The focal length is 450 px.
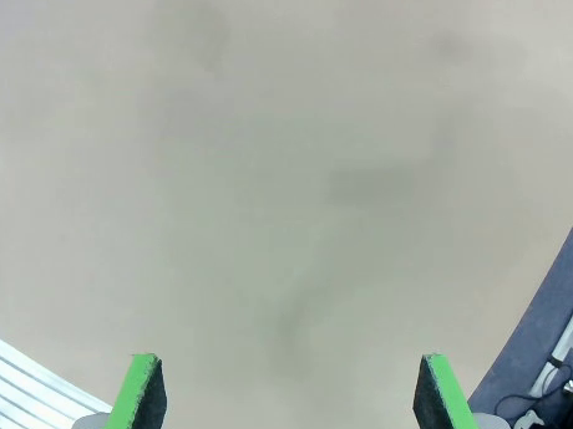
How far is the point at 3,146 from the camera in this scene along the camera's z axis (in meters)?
0.336

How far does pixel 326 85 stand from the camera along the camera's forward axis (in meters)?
0.348

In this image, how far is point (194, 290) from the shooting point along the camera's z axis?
35.6 cm

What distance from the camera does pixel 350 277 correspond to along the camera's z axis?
362 millimetres

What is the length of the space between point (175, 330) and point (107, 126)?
17.6cm

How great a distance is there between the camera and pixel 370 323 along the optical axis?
367mm

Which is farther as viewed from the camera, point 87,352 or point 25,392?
point 25,392

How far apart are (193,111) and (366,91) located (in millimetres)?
137

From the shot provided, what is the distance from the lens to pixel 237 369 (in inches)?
14.31

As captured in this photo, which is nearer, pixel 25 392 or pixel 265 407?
pixel 265 407

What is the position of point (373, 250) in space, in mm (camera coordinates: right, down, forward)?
(70, 29, 361)

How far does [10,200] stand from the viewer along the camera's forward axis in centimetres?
34.0

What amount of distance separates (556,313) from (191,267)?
1257 millimetres

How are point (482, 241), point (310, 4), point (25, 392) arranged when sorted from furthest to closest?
1. point (25, 392)
2. point (482, 241)
3. point (310, 4)

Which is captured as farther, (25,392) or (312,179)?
(25,392)

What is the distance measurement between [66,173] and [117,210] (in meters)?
0.055

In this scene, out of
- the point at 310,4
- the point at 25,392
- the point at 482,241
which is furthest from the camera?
the point at 25,392

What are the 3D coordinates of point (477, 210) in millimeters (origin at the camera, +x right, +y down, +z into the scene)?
(164, -5, 364)

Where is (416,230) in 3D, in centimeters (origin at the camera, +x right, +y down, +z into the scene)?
(10.7, 1.2, 36.2)

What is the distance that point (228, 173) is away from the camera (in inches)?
13.76

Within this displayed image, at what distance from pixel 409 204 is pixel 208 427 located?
0.856ft

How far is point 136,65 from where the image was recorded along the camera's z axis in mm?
338

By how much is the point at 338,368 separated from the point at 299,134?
198 mm
